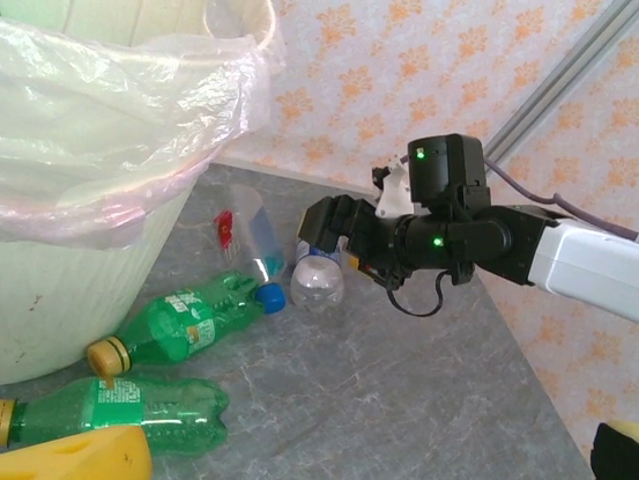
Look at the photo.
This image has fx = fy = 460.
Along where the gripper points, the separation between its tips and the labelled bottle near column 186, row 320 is 26.7 centimetres.
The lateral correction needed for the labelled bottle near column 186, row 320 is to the left.
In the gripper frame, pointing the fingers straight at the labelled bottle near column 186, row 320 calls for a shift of 15.7 centimetres left and 13.2 centimetres down.
